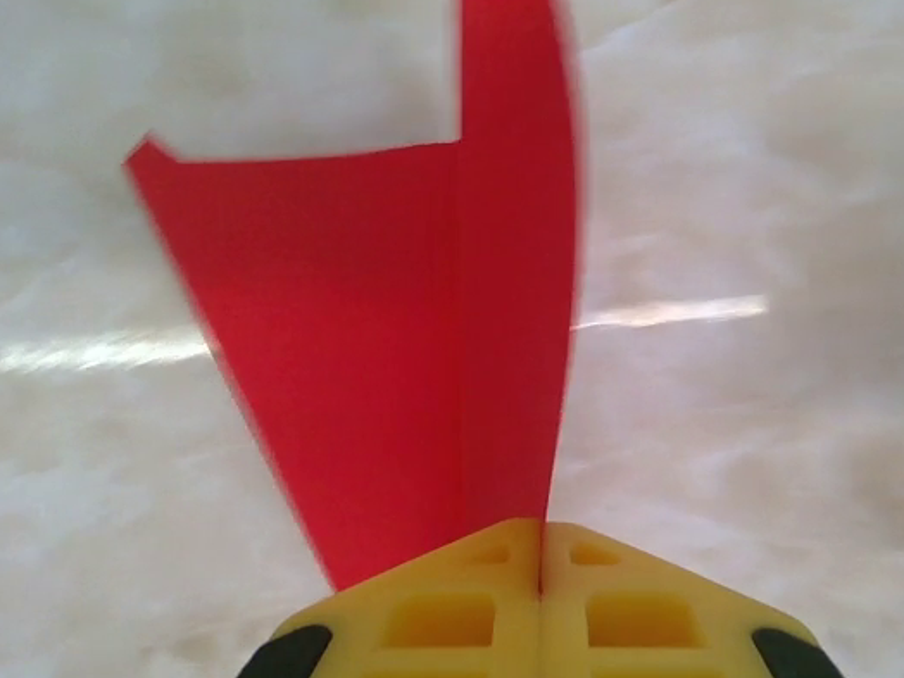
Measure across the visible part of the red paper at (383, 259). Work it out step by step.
Real size ≈ 10.5 cm
Endpoints: (214, 340), (575, 168)
Apparent size = √((575 − 214)² + (340 − 168)²) = 400 px
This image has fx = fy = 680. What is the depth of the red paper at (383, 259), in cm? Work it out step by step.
Distance from the camera = focal length × real size / apparent size = 680 × 10.5 / 400 = 17.9 cm
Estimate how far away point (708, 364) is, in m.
0.198
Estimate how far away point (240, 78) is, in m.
0.167
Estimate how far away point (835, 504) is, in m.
0.210
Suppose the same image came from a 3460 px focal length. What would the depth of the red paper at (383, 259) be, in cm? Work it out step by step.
Distance from the camera = focal length × real size / apparent size = 3460 × 10.5 / 400 = 90.8 cm
